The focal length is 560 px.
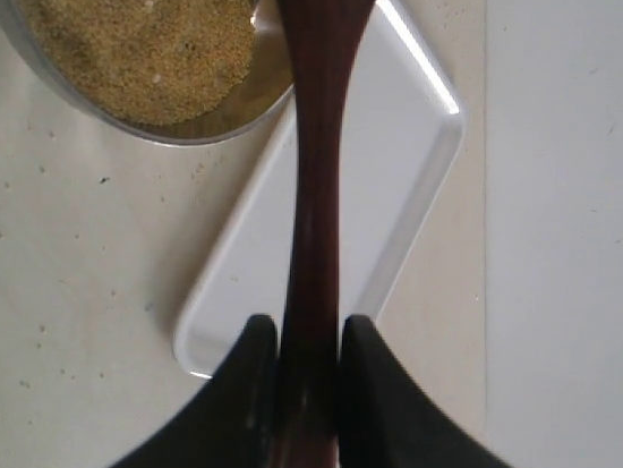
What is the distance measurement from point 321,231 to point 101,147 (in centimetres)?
18.0

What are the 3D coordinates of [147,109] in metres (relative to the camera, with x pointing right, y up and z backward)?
(-0.060, 0.046, -0.203)

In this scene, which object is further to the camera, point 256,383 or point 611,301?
point 611,301

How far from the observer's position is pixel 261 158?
0.314m

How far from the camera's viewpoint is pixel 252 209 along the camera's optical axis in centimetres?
32.5

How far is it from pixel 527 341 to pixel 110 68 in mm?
560

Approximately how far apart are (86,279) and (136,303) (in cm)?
3.2

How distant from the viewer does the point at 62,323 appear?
0.264m

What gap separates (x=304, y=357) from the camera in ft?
0.332

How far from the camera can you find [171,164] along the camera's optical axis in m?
0.279

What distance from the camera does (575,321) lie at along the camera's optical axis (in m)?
0.559

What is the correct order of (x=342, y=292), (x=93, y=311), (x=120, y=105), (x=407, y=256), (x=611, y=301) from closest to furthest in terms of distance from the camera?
(x=120, y=105) → (x=93, y=311) → (x=342, y=292) → (x=407, y=256) → (x=611, y=301)

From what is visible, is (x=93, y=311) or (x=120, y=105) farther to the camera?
(x=93, y=311)

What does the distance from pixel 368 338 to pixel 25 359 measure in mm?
208

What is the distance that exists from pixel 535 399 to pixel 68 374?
558 millimetres

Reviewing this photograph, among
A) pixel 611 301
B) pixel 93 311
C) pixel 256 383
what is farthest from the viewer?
pixel 611 301

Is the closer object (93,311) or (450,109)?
(93,311)

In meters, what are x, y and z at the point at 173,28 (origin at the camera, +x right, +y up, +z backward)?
(-0.052, 0.078, -0.209)

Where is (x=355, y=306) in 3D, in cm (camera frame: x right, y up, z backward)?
(3.4, -5.7, -44.1)

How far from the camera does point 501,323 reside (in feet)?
2.095

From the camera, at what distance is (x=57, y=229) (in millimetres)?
247

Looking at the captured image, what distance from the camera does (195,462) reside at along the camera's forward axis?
68mm

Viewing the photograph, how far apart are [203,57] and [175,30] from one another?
16 mm
